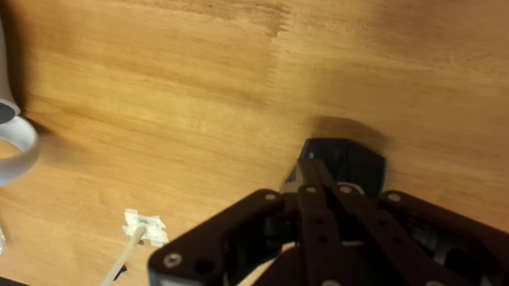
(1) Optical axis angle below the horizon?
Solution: 59 degrees
